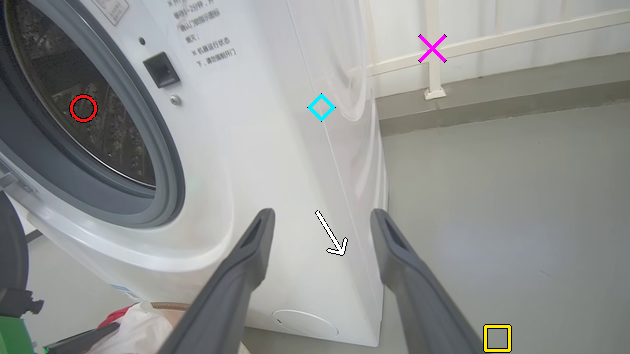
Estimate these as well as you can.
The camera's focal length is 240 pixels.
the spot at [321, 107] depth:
7.3 in
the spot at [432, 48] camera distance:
27.9 in
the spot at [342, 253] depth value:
8.4 in
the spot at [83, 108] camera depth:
15.3 in
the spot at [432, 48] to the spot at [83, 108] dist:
33.3 in
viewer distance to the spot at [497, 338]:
12.5 in
